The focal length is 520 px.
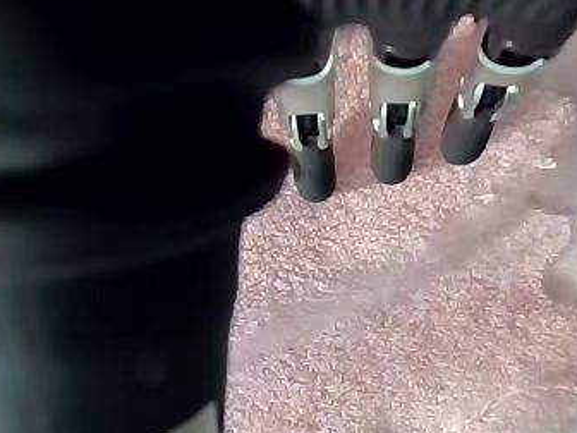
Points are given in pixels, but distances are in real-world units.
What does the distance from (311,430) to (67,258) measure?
21.7 centimetres

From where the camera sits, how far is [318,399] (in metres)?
0.236

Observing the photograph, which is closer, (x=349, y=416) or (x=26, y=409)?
(x=26, y=409)

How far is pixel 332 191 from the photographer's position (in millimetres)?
202

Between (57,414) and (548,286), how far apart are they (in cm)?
23.8

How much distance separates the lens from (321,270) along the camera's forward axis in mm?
214

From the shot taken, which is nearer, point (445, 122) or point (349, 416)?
point (445, 122)

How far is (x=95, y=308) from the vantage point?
52 millimetres

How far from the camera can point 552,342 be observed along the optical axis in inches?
9.76

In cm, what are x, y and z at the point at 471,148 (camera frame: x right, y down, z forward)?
(6.2, -2.3, 17.9)

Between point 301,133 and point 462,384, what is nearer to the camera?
point 301,133

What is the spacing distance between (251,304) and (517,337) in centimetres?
13.2

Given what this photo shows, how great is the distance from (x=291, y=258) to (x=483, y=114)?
3.53 inches

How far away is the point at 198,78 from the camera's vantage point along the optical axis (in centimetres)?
5.6

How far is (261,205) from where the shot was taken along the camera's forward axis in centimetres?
6.7

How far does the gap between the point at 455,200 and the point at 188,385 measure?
177 mm

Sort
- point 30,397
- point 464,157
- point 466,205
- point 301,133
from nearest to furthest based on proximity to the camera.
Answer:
1. point 30,397
2. point 301,133
3. point 464,157
4. point 466,205

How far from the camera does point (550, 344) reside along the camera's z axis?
0.248m

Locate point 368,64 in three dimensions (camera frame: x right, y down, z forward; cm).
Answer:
(2.5, -4.7, 17.3)

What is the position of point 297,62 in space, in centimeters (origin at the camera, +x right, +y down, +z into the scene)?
(0.1, -1.9, 6.9)

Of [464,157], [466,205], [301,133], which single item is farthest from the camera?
[466,205]

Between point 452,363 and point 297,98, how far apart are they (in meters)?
0.159

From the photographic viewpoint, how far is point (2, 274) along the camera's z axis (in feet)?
0.160
